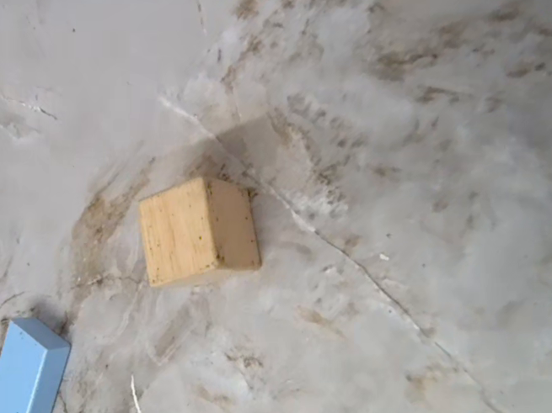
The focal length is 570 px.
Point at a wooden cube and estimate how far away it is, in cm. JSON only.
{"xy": [200, 242], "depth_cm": 18.7}
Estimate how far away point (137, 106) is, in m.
0.240
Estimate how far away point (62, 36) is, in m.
0.264
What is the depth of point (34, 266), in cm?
27.7
